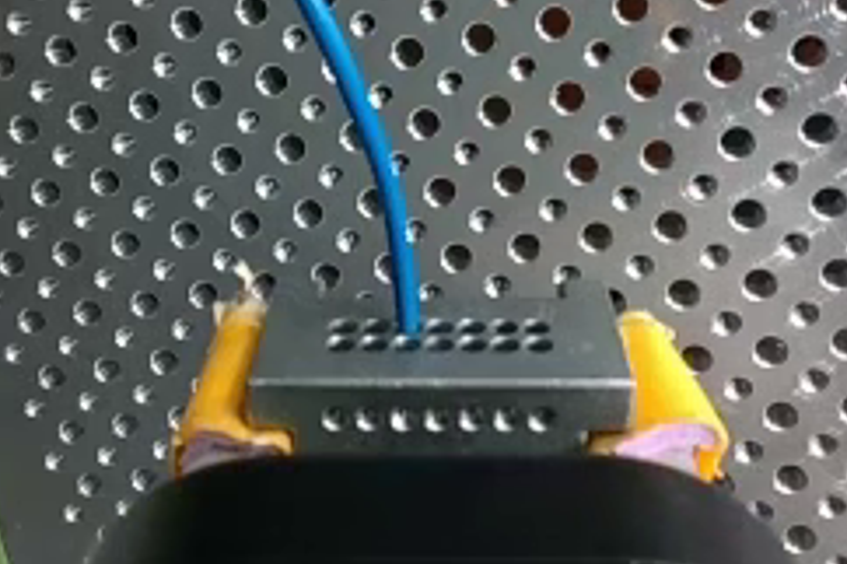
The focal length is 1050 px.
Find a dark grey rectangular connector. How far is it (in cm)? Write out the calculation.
Location: (509, 380)
Opposite edges: (257, 371), (628, 371)
Span in the image = 628 - 257 = 371 px
Physical span ≈ 3.7 cm
Distance from the camera = focal length · physical span / span in the image = 1050 · 3.7 / 371 = 10.5 cm
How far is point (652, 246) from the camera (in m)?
0.288
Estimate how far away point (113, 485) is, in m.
0.351
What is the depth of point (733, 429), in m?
0.301
